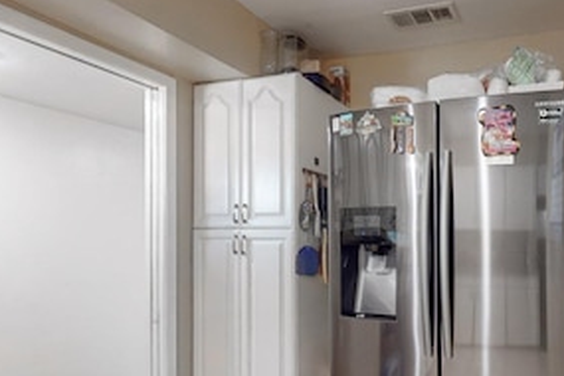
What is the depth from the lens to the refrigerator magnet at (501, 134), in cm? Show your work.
Opposite edges: (498, 104), (498, 164)
Real span across the line of sight ≈ 21.1 cm
Span in pixels = 164 − 104 = 60 px
Focal length ≈ 520 px
Distance = focal length × real span / span in pixels = 520 × 21.1 / 60 = 182.9 cm
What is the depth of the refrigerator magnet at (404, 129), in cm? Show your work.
Opposite edges: (403, 109), (403, 154)
Real span across the line of sight ≈ 17.3 cm
Span in pixels = 154 − 109 = 45 px
Distance = focal length × real span / span in pixels = 520 × 17.3 / 45 = 199.9 cm
